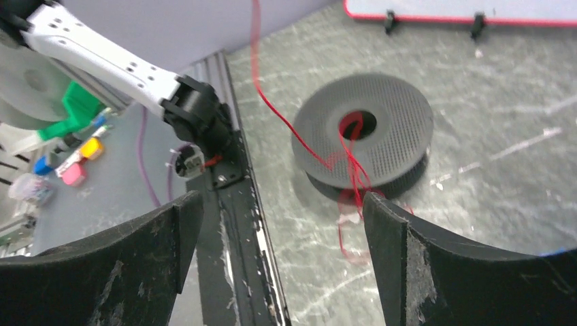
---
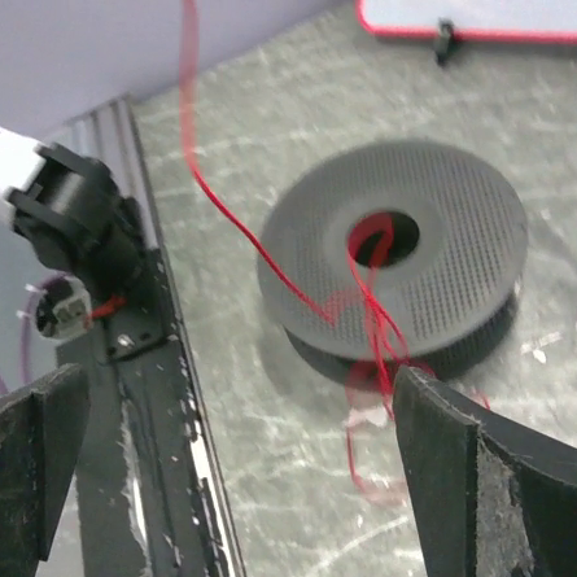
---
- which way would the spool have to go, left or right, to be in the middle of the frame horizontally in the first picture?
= left
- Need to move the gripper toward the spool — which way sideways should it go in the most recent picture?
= right
